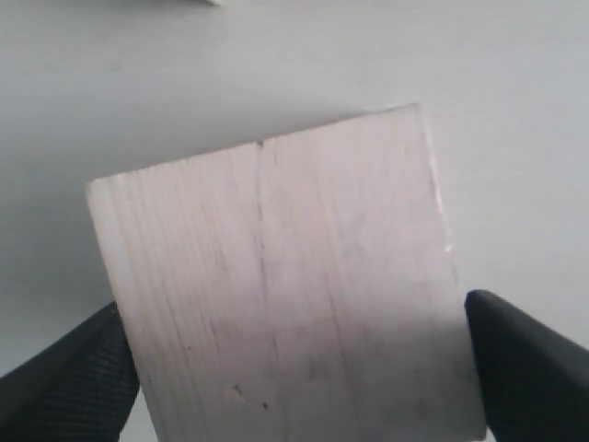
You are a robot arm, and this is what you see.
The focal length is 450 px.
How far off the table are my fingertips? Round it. approx. 7 centimeters
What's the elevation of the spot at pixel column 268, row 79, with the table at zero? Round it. approx. 0 centimeters
